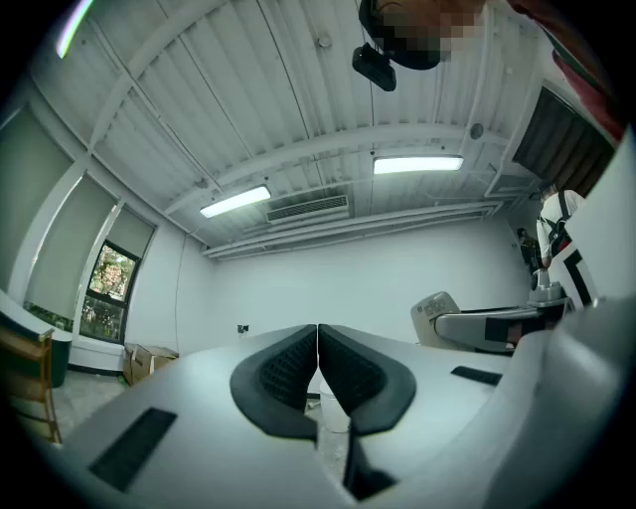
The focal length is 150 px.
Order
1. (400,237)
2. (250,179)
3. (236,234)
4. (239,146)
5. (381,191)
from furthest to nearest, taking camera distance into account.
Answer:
(236,234) → (400,237) → (381,191) → (250,179) → (239,146)

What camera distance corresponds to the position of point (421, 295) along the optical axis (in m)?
2.224

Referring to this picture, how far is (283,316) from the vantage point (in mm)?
2617

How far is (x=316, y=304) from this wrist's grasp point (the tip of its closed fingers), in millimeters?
2618

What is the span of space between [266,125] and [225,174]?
86.6cm

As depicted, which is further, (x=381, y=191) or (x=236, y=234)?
(x=236, y=234)

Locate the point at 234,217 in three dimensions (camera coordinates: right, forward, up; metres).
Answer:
(-1.700, 2.743, 0.748)

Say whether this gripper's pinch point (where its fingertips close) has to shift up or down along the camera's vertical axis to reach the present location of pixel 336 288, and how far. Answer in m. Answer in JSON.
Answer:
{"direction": "down", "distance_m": 0.565}

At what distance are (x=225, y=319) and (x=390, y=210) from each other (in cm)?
419.4

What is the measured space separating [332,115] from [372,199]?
5.024 ft

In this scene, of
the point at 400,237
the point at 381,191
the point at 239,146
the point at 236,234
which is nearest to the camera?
the point at 239,146

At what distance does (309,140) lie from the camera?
1.545 metres

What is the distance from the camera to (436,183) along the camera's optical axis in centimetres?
208.2

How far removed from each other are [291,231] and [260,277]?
1255 millimetres

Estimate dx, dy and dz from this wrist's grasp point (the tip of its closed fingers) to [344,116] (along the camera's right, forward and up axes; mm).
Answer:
(289, 1245, 1638)

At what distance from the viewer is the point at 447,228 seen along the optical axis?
2.535m

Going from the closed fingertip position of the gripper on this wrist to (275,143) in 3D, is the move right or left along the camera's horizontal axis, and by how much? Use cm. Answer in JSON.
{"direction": "left", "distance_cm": 55.0}

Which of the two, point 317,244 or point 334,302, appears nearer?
point 334,302

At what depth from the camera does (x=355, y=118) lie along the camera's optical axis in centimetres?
137.0

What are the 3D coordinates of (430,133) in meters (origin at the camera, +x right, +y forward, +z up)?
(1.344, 1.250, 1.448)

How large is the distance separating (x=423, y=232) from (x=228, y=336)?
4.592 meters

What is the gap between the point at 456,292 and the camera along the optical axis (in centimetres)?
205.3

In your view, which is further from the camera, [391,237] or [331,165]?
[391,237]

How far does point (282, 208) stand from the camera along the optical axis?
7.937 feet

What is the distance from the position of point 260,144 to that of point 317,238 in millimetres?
1981

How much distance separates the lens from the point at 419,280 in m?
2.328

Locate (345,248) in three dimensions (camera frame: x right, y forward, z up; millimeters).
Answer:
(528, 2920, 124)
